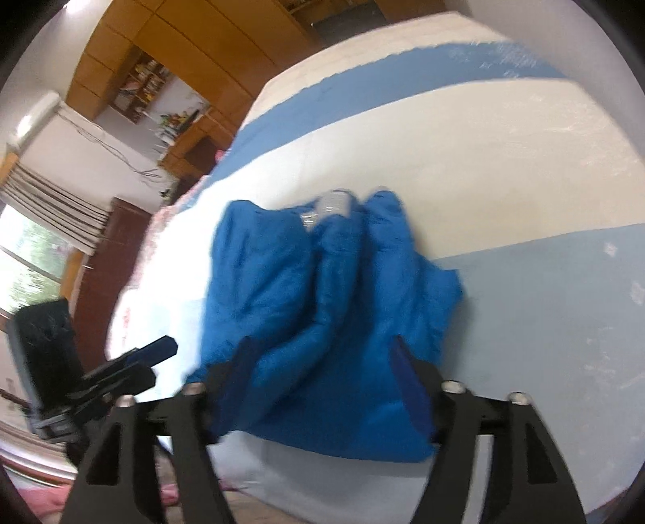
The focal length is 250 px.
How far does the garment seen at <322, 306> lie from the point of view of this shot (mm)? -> 201
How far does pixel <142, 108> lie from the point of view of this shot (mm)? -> 1894
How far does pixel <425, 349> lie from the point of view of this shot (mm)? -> 192
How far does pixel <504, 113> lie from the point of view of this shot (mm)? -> 246
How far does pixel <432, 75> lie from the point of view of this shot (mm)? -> 356
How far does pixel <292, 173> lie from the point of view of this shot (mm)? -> 443
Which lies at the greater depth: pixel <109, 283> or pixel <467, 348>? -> pixel <109, 283>
